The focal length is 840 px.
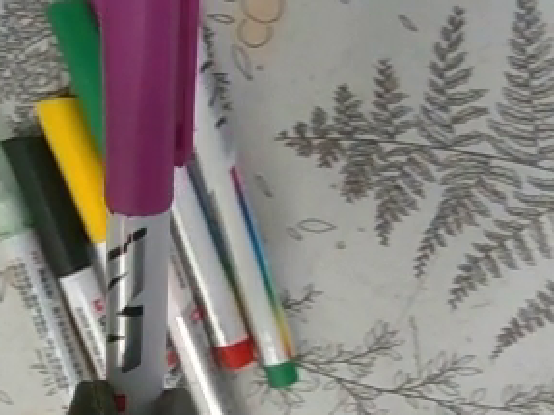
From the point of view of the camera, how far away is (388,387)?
24.0 cm

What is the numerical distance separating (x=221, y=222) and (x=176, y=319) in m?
0.030

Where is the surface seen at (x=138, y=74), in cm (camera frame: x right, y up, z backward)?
(-2.0, 1.9, -12.1)

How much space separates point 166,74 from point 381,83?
0.114 metres

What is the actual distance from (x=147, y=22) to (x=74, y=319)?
14.1 centimetres

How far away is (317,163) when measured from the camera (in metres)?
0.232

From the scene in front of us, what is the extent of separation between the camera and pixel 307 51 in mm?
228

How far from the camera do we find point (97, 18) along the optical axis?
0.221 m

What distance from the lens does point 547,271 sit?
23.2cm

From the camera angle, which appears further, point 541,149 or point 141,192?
point 541,149

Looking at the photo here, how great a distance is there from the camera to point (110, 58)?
4.78 inches

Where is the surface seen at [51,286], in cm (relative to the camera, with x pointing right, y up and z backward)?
(-6.6, -2.3, -23.7)

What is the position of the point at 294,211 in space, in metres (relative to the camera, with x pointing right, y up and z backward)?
(0.004, -0.001, -0.234)

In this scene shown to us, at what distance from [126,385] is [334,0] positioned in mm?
128

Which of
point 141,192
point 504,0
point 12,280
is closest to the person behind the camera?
point 141,192

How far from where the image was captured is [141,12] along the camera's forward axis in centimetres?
11.8

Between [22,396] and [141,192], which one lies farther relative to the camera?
[22,396]

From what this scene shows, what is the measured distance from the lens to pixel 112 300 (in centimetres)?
13.2

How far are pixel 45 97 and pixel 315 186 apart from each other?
0.262ft

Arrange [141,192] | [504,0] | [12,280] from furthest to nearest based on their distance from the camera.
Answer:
[12,280] → [504,0] → [141,192]

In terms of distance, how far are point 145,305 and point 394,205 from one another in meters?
0.114

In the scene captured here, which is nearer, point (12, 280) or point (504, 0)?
point (504, 0)

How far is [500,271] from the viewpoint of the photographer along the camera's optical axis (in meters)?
0.233
